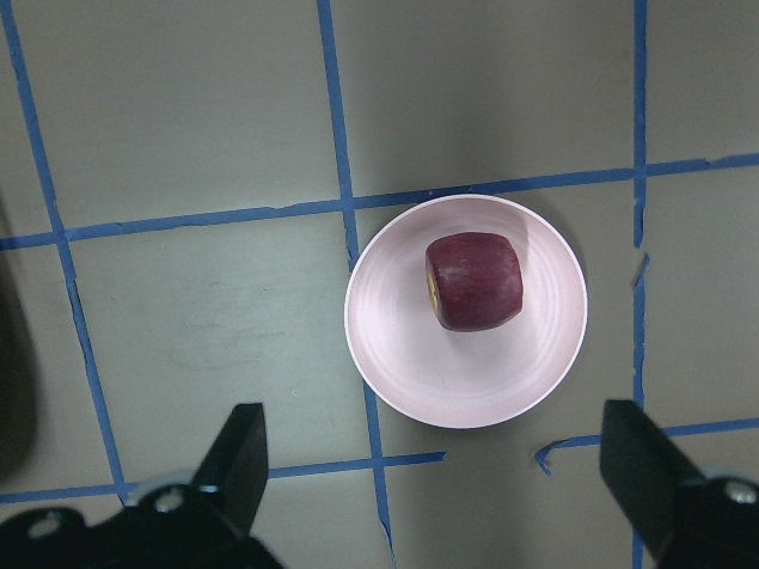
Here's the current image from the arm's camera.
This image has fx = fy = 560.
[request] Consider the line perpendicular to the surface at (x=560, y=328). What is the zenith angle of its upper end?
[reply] ~38 deg
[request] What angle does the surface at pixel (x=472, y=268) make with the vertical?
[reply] ~61 deg
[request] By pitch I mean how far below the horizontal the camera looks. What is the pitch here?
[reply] ~76 deg
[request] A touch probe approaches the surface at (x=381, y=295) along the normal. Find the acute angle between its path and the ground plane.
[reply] ~73 deg
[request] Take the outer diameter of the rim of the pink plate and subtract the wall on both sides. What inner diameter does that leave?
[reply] ~19.0 cm
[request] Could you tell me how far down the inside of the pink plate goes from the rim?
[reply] ~2.2 cm
